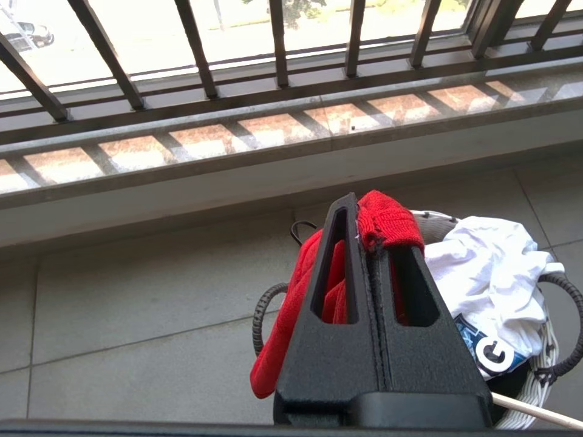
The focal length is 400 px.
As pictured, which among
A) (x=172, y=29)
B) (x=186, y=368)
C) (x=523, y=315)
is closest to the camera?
(x=523, y=315)

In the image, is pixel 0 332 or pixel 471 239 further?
pixel 0 332

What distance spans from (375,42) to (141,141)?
49.3 cm

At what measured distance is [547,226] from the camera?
0.96m

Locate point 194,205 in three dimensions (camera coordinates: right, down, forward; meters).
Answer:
(-0.215, -0.029, 0.910)

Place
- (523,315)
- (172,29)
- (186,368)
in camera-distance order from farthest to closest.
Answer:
1. (186,368)
2. (172,29)
3. (523,315)

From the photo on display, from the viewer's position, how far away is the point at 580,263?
35.89 inches

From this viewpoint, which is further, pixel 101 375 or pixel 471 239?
pixel 101 375

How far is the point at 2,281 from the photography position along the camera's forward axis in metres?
0.97

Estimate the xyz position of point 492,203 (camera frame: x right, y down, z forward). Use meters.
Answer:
(0.531, -0.041, 0.994)

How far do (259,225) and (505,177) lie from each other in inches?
26.55

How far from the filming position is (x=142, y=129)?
0.77 metres

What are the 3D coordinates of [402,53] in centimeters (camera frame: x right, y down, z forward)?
(21.9, -32.5, 75.9)

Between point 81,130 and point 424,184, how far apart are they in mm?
785

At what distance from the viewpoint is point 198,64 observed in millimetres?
659

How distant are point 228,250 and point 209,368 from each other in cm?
27.3

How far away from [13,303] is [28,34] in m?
0.59

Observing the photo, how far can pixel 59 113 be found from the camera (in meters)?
0.71

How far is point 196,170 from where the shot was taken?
0.76 m

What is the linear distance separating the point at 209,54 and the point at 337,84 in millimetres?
242

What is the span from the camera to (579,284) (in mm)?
890

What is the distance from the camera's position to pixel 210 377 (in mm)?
854

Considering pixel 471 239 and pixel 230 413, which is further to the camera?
pixel 230 413
